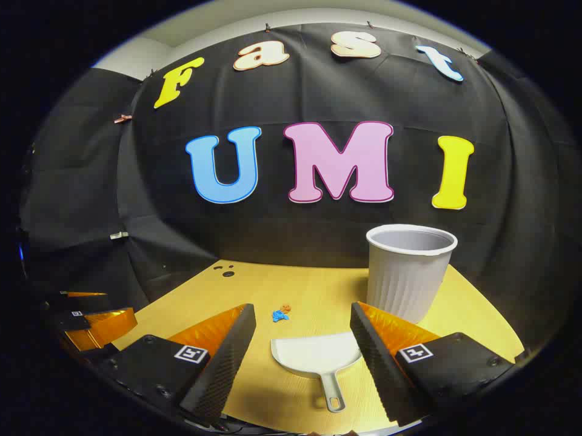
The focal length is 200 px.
How far does the camera sit from pixel (319,149)?
A) 64.8 centimeters B) 21.4 centimeters C) 112.6 centimeters D) 37.3 centimeters
A
Pixel (230,214) closer than 50 centimeters to the lens?
A) No B) Yes
A
Depth estimate for pixel (224,266), please.
A) 114.5 centimeters B) 80.3 centimeters
B
Camera distance of pixel (240,222)?
A) 41.2 centimeters B) 22.0 centimeters C) 77.2 centimeters D) 11.7 centimeters
C
What is the direct line distance between pixel (319,149) and pixel (240,222)?
A) 44.6 centimeters B) 21.3 centimeters
A
Does pixel (363,176) appear closer to the camera than pixel (220,300) in this picture?
A) No B) Yes
A
what is distance of pixel (423,257) to the camera
A) 91.9 centimeters B) 30.2 centimeters C) 52.7 centimeters D) 17.3 centimeters
B
